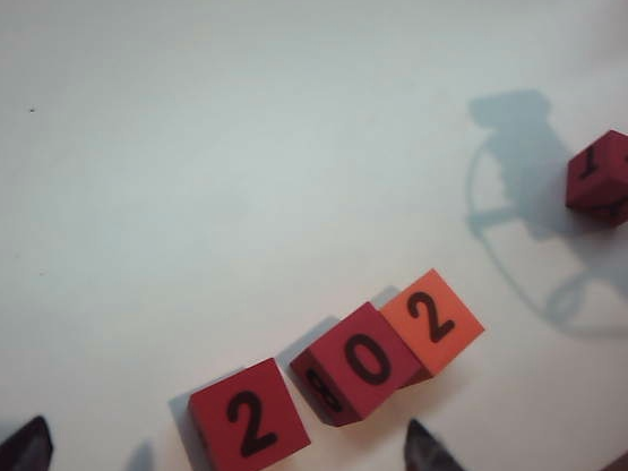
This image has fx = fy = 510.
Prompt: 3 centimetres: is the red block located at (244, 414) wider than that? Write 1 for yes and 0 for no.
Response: 1

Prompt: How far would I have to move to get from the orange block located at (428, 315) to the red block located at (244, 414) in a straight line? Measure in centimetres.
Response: 12.7 centimetres.

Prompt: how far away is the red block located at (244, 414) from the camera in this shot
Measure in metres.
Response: 0.277 metres.

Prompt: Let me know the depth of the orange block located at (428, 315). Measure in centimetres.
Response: 31.7 centimetres.

